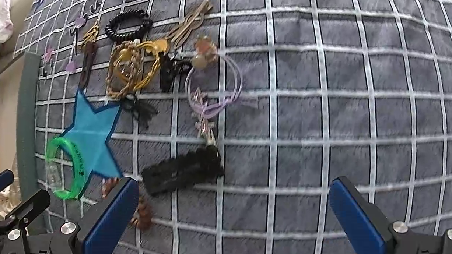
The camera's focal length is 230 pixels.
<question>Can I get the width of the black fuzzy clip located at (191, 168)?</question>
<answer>27mm</answer>
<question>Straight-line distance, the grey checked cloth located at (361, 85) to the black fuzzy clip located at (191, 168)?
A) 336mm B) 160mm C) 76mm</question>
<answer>B</answer>
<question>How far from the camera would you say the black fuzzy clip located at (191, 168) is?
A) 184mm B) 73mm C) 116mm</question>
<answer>A</answer>
